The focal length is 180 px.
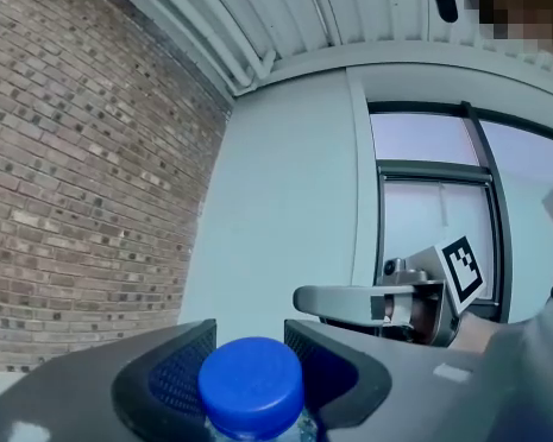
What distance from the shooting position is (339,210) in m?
0.932

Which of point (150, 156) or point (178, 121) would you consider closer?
point (150, 156)

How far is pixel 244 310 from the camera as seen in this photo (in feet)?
3.047

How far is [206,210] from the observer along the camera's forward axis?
127.6 centimetres

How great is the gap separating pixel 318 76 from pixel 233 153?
39.44 inches

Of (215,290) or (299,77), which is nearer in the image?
(215,290)

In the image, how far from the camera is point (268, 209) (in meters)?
1.087

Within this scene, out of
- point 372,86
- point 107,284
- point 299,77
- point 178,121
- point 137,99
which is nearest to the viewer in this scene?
point 107,284

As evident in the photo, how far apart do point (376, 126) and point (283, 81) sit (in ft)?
2.971

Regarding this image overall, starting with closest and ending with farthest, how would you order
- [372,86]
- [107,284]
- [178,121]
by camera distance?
[107,284] < [178,121] < [372,86]

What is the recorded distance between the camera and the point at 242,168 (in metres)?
1.276

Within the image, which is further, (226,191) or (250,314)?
(226,191)

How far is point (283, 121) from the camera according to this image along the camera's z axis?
127.9 centimetres

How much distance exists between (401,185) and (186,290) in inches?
64.94

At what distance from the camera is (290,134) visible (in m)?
1.213

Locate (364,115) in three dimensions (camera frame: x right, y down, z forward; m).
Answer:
(0.576, -0.673, 1.040)

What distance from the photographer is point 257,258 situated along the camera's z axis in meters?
1.011

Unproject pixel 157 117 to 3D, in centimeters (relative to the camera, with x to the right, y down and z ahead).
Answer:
(-70.7, -66.6, 88.3)

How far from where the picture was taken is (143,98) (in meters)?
0.775

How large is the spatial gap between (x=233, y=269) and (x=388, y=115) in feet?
5.426

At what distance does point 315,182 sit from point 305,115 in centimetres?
57.4

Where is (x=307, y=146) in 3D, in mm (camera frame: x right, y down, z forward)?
(206, -479, 1130)

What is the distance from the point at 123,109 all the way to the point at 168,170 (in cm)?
45.1
